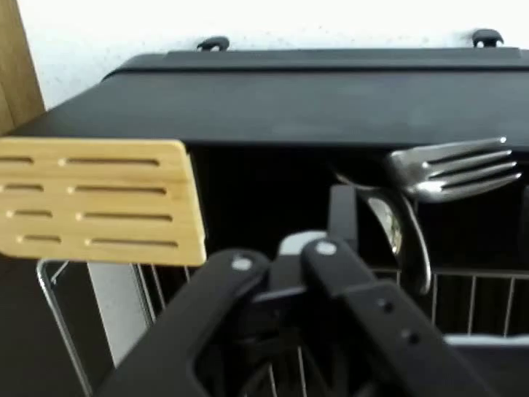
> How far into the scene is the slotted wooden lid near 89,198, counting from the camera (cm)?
Estimated at 24.0 centimetres.
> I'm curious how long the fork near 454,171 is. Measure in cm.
Somewhere around 4.7 centimetres.
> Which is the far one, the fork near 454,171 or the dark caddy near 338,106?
The dark caddy sits farther back.
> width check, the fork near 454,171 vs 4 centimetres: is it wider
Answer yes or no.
No
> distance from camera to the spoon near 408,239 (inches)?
I'd estimate 9.1 inches.
